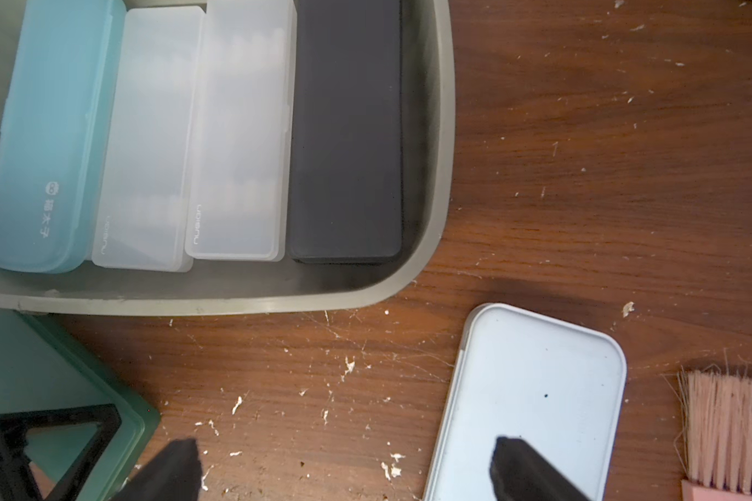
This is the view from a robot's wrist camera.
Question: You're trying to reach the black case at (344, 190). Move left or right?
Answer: Right

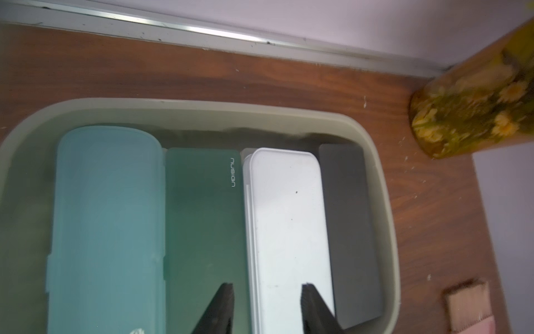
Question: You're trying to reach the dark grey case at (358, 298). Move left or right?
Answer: Right

